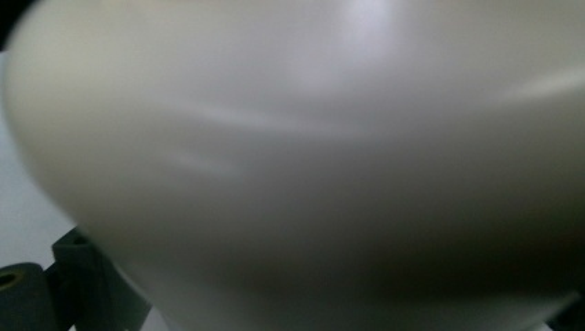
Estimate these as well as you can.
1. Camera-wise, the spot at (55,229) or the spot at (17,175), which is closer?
spot at (55,229)
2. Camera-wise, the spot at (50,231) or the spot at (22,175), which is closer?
spot at (50,231)
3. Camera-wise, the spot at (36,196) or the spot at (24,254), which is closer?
spot at (24,254)
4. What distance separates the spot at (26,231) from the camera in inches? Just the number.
6.0
